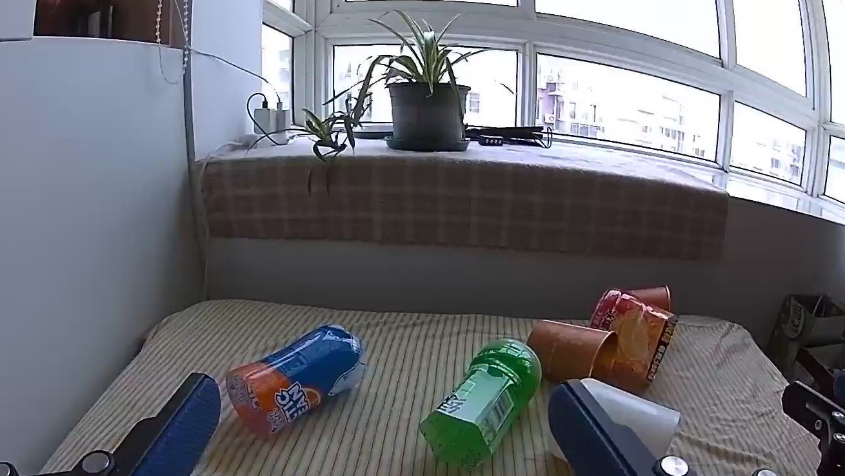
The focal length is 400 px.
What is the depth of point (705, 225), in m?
0.505
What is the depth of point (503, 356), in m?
0.322
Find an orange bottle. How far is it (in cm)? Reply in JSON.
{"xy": [633, 336], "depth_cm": 34.6}
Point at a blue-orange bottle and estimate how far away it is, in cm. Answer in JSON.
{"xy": [298, 378], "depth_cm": 31.1}
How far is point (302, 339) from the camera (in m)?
0.348
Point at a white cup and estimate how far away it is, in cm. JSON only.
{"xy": [636, 417], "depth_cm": 22.7}
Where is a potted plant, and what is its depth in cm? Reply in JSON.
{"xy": [427, 114], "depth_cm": 60.9}
